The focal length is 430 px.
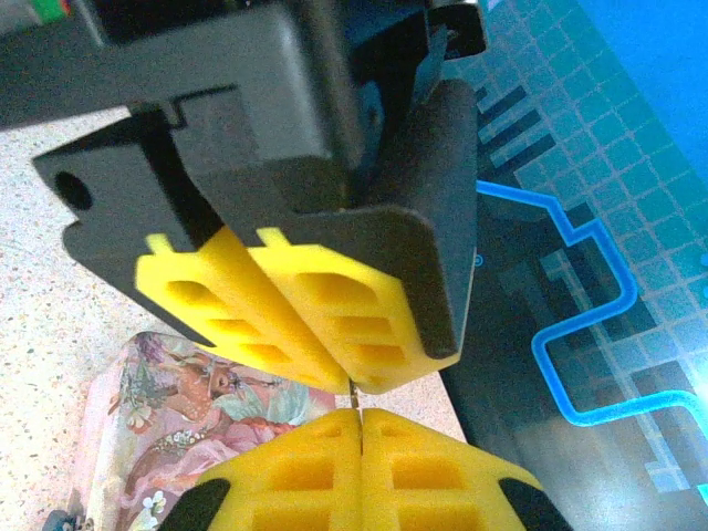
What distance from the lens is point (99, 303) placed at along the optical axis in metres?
0.36

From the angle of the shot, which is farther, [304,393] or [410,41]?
[304,393]

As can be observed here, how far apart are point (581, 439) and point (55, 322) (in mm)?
600

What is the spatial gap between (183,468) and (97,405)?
75 millimetres

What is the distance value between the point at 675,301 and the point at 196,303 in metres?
0.58

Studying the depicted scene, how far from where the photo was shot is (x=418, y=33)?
68 mm

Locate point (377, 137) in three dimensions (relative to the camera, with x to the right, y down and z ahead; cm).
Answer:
(0.3, -1.6, 5.1)

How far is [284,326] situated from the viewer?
78 mm

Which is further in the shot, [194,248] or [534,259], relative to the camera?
[534,259]

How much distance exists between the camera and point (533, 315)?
60.2cm

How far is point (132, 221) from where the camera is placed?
0.196 ft

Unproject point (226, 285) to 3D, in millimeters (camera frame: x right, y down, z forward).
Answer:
(-20, 2, 66)

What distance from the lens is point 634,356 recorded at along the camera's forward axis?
0.52 m

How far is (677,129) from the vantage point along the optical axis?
1.647 ft

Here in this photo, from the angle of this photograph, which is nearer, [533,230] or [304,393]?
[304,393]

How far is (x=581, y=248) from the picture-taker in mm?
566

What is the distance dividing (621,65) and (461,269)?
62.5 cm

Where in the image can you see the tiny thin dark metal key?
(354,396)
